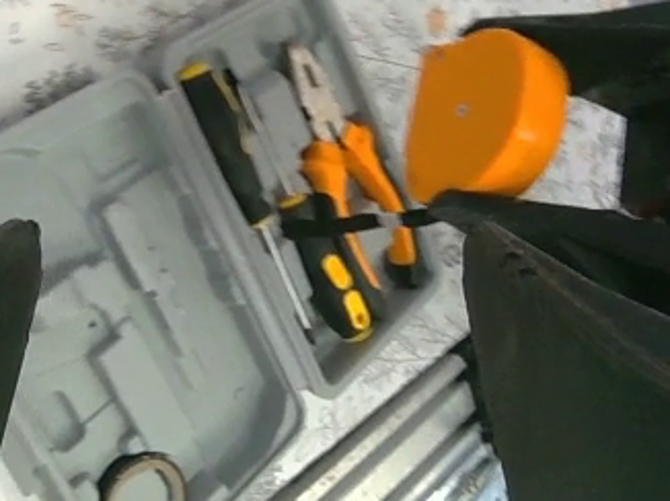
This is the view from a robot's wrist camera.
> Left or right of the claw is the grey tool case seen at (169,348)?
Hmm, left.
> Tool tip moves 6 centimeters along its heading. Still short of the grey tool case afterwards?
yes
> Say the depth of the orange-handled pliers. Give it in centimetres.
Somewhere near 43.3 centimeters.
